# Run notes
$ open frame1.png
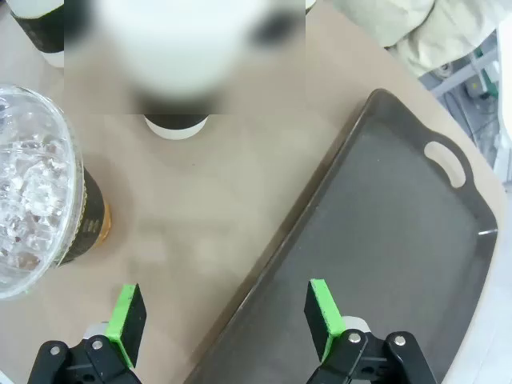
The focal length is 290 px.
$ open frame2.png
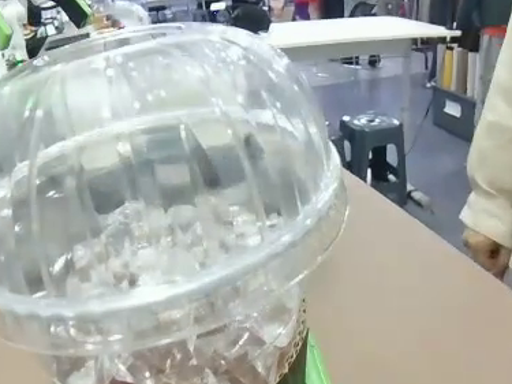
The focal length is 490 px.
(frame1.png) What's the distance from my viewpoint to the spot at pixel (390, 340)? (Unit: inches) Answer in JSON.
{"value_in": 3.3}
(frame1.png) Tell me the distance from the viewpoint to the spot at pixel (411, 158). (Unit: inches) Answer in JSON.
{"value_in": 12.5}
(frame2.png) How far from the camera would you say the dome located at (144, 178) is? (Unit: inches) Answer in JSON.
{"value_in": 3.3}
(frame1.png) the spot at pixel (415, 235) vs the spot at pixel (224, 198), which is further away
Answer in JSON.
{"value": "spot at pixel (415, 235)"}
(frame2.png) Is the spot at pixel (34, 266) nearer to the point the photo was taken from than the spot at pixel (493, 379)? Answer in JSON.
{"value": true}
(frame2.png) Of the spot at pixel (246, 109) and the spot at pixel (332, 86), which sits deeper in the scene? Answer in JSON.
{"value": "spot at pixel (332, 86)"}
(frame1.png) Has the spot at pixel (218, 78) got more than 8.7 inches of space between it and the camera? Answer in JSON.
{"value": false}
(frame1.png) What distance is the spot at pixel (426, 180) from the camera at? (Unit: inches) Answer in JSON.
{"value_in": 12.6}
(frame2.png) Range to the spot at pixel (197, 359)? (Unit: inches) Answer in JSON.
{"value_in": 3.5}
